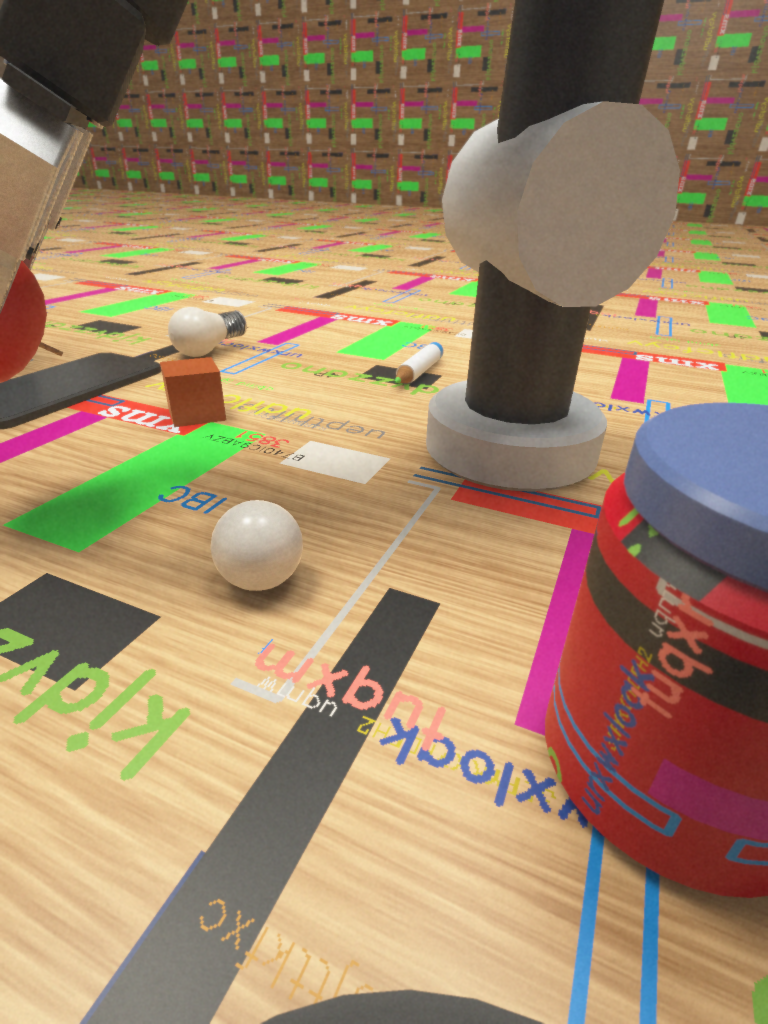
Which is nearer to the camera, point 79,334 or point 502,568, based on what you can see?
point 502,568

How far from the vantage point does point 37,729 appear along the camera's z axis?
0.616ft

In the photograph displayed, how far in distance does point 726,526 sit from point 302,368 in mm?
465

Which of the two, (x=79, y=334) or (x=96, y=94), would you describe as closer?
(x=96, y=94)

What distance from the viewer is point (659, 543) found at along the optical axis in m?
0.122

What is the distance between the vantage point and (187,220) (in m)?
1.808

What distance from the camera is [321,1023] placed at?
11.1 centimetres

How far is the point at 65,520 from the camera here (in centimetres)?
29.6

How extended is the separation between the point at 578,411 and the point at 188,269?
874 millimetres

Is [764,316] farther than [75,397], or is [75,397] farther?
[764,316]

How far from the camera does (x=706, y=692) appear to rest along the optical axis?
118 millimetres

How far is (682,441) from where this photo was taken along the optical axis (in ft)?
0.427

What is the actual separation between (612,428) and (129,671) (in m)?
0.365

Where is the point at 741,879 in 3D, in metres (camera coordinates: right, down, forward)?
(0.089, 0.092, 0.140)

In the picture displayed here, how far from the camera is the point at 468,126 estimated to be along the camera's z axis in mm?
2519

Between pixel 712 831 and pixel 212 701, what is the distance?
155 millimetres

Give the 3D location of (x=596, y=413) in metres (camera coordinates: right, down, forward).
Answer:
(0.134, -0.062, 0.353)

